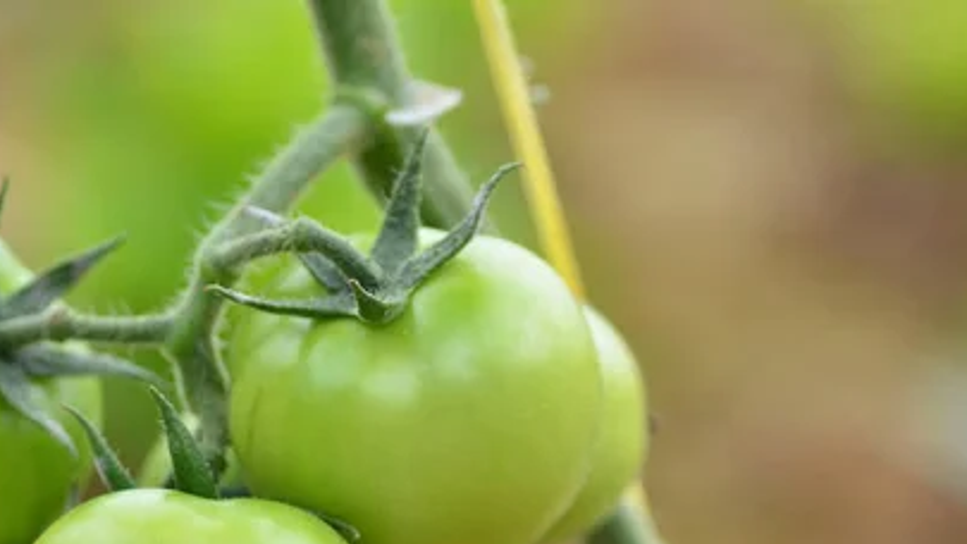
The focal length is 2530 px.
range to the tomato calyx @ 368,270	40.4 cm
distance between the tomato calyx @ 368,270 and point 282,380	2.4 cm
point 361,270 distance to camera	40.4 cm
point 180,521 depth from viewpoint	39.9 cm
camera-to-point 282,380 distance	41.2 cm
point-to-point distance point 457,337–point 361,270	1.9 cm
